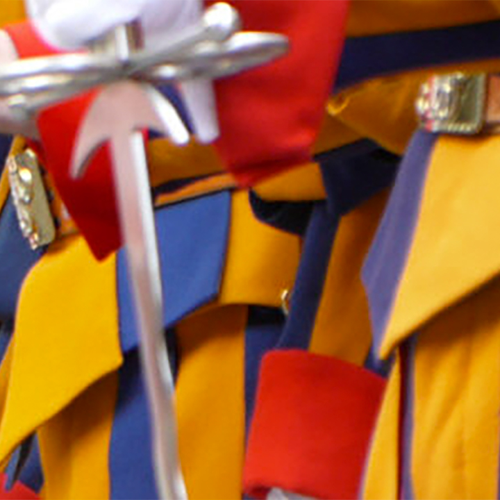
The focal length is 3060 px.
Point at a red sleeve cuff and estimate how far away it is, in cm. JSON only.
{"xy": [60, 153], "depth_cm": 211.9}
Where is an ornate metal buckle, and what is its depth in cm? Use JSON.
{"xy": [30, 199], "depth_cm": 281.4}
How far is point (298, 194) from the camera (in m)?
2.506
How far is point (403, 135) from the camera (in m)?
2.330
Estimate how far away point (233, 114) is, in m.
1.961
